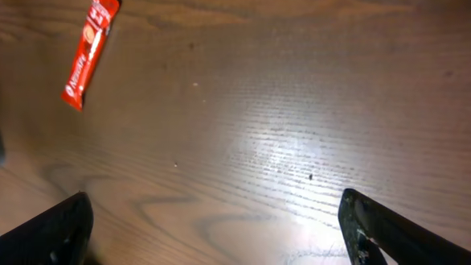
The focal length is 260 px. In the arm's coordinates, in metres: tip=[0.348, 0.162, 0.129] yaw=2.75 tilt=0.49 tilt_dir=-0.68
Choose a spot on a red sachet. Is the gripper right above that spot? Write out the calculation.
Red sachet: pixel (104, 8)
Going straight down, the gripper lands at: (289, 117)
Error right in the picture ~ -0.191 m
Error up in the picture ~ 0.092 m
Picture right, in the arm's axes = (cos(yaw), sin(yaw)) = (cos(2.75), sin(2.75)) = (-0.924, 0.382)
Picture up, in the arm's axes = (-sin(yaw), cos(yaw)) = (-0.382, -0.924)
Move = error right * picture right + error up * picture up = -0.191 * (-0.924, 0.382) + 0.092 * (-0.382, -0.924) = (0.141, -0.158) m
New position = tip + move = (0.348, 0.162) + (0.141, -0.158) = (0.489, 0.004) m
Distance to move = sqrt(0.141**2 + (-0.158)**2) = 0.212 m
Lined up (within 0.02 m)? 0.212 >= 0.02, so no
